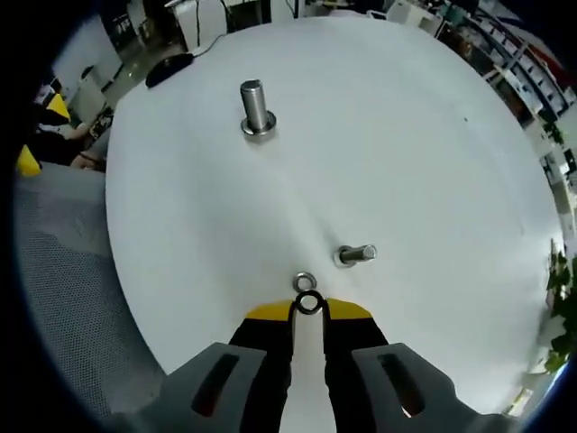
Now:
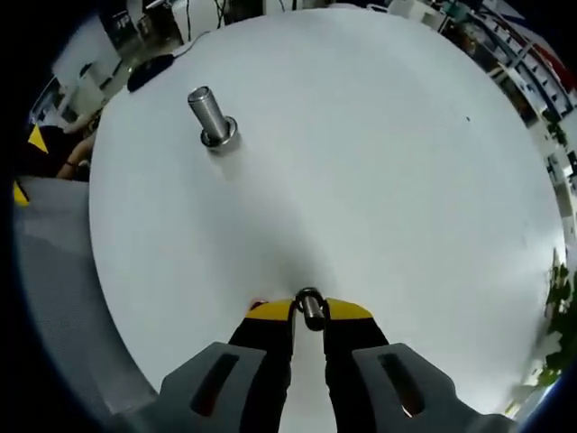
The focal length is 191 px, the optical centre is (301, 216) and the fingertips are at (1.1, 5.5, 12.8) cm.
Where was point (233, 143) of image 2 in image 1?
[268, 135]
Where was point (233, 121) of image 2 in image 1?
[272, 115]
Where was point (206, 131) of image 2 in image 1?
[248, 120]
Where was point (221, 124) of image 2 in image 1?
[263, 116]
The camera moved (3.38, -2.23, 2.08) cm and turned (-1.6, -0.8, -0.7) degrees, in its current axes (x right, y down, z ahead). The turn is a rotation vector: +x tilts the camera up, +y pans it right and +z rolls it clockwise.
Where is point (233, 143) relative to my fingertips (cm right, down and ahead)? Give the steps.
In image 1: (268, 135)
Lens distortion: too large to triangulate
Depth ≈ 16.2 cm
Right of the camera ≈ -6.5 cm
Down from the camera ≈ -6.8 cm
From the fingertips = (right, down, depth) - fingertips = (-6.5, -6.8, 16.2) - (1.1, 5.5, 12.8) = (-7.6, -12.3, 3.4) cm
Between the fingers? no
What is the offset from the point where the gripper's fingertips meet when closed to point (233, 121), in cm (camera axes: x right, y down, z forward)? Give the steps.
In image 1: (272, 115)
Lens distortion: too large to triangulate
Depth ≈ 14.9 cm
Right of the camera ≈ -6.1 cm
Down from the camera ≈ -8.5 cm
From the fingertips = (right, down, depth) - fingertips = (-6.1, -8.5, 14.9) - (1.1, 5.5, 12.8) = (-7.2, -14.0, 2.1) cm
Between the fingers? no
